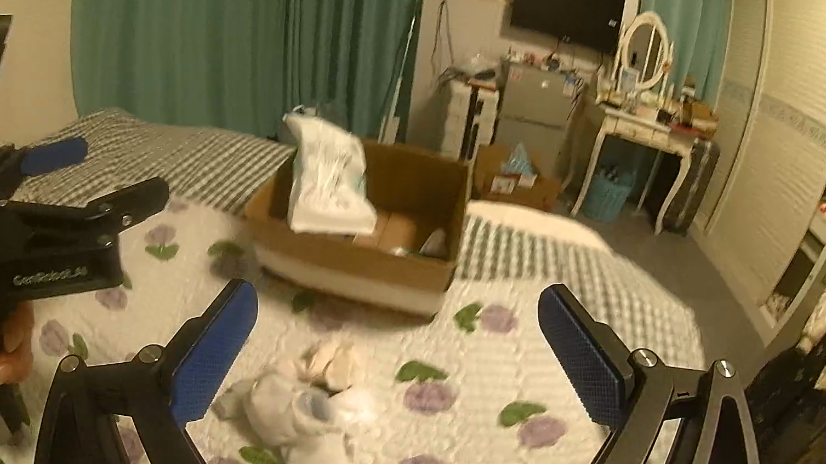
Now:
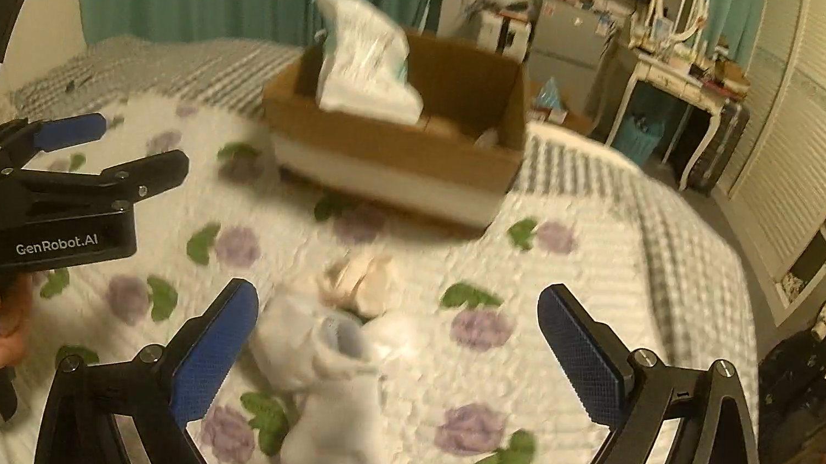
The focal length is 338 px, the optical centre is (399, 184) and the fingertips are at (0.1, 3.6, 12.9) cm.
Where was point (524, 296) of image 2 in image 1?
[467, 370]
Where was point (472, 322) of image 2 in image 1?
[421, 393]
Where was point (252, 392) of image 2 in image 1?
[248, 446]
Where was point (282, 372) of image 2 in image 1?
[271, 431]
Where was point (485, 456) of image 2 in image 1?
out of view
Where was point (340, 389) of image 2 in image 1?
[314, 443]
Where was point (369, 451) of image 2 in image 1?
out of view
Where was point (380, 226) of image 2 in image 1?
[346, 315]
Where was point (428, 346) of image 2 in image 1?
[386, 412]
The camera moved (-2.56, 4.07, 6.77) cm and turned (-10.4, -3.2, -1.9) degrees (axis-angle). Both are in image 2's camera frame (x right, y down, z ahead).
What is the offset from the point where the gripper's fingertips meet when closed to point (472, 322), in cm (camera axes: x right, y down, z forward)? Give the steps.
In image 1: (421, 393)
Lens distortion: too large to triangulate
Depth ≈ 25.5 cm
Right of the camera ≈ 5.9 cm
Down from the camera ≈ 11.3 cm
From the fingertips = (right, down, depth) - fingertips = (5.9, 11.3, 25.5) - (0.1, 3.6, 12.9) = (5.8, 7.7, 12.6) cm
Would the fingertips close on that exact spot? no
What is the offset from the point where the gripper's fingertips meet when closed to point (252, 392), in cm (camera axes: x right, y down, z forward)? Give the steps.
In image 1: (248, 446)
Lens distortion: too large to triangulate
Depth ≈ 18.4 cm
Right of the camera ≈ -10.1 cm
Down from the camera ≈ 14.3 cm
From the fingertips = (right, down, depth) - fingertips = (-10.1, 14.3, 18.4) - (0.1, 3.6, 12.9) = (-10.2, 10.7, 5.5) cm
Would the fingertips close on that exact spot? no
